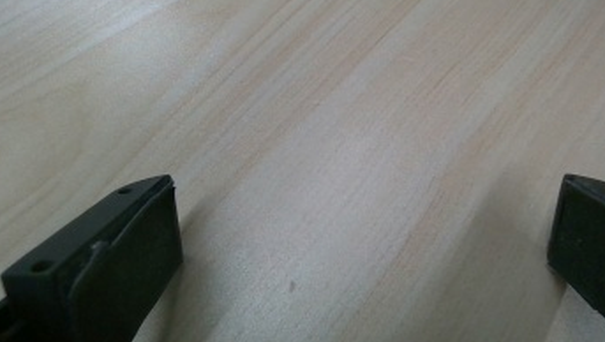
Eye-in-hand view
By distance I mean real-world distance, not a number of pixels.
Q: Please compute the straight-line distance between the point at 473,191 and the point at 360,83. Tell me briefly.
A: Around 5.0 cm.
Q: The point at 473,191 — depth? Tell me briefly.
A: 11.0 cm.
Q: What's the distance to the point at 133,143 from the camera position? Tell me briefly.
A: Maybe 12.1 cm.
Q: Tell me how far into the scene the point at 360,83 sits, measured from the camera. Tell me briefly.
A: About 12.6 cm from the camera.
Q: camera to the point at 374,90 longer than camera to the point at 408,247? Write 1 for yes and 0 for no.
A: 1
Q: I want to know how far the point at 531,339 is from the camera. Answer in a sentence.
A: That's 9.4 cm.
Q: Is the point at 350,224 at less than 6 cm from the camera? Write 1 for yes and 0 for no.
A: 0
